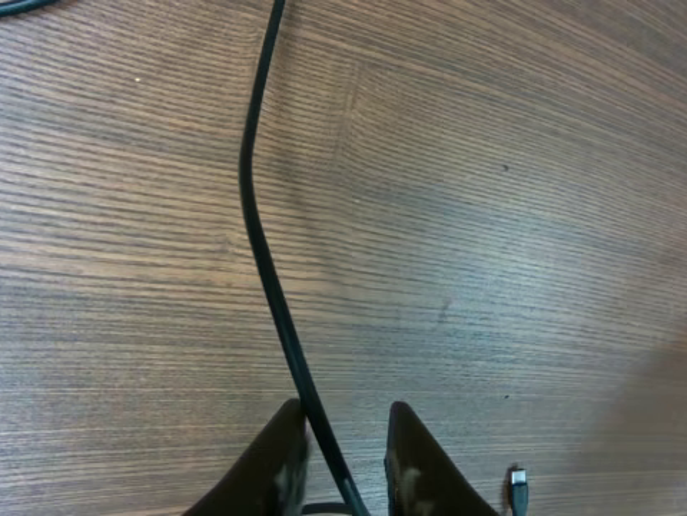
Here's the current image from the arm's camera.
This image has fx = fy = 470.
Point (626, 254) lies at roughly 10.0 inches from the camera.
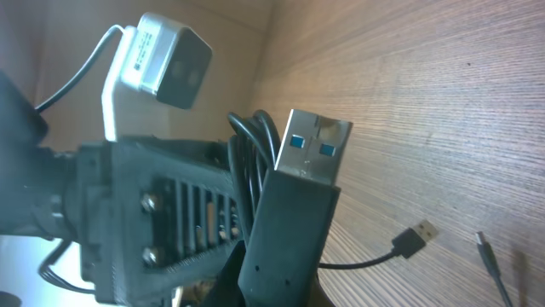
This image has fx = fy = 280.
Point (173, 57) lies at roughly 5.7 inches from the camera.
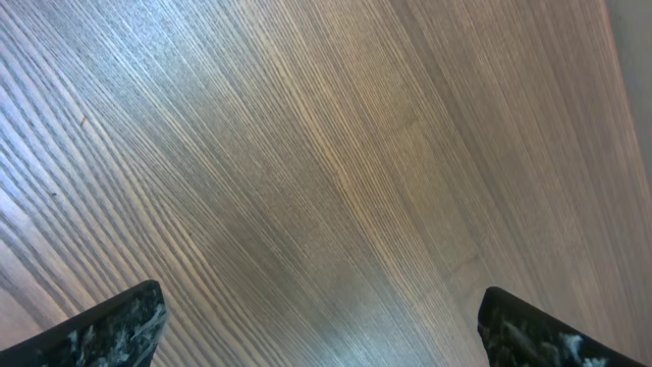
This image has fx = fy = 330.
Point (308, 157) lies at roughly 11.0 inches from the camera.
